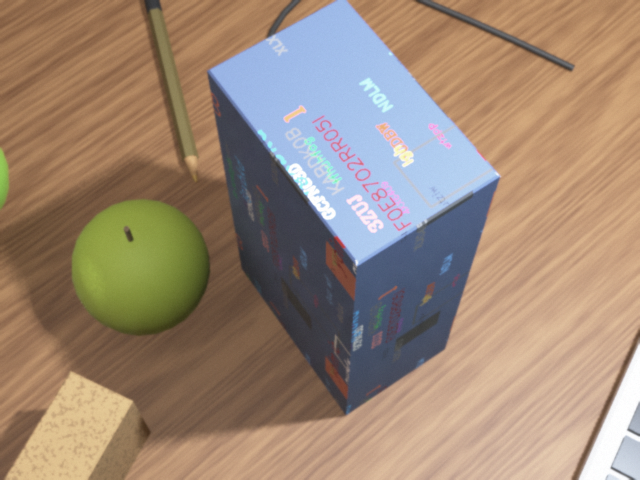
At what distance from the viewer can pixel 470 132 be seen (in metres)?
0.517

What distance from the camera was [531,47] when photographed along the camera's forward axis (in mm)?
537

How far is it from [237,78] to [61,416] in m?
0.161

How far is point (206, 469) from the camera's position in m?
0.441

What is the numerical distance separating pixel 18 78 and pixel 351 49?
25.9 centimetres

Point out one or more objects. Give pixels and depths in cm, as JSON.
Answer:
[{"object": "box", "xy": [349, 199], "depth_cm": 31.5}]

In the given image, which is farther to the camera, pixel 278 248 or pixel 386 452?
pixel 386 452

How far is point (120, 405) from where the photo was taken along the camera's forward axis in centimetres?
40.3

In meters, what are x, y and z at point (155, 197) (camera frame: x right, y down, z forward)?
(-0.083, -0.021, 0.501)

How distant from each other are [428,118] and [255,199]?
3.20 inches

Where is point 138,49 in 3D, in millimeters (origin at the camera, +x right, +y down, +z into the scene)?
(-98, -103, 541)

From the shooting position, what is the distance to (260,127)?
1.072ft

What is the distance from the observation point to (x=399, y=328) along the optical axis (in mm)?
389

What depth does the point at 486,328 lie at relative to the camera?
470 mm

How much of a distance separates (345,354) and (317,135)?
0.099 meters

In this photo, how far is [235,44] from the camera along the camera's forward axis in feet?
1.781

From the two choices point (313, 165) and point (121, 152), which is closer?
point (313, 165)

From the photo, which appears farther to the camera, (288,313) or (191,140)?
(191,140)
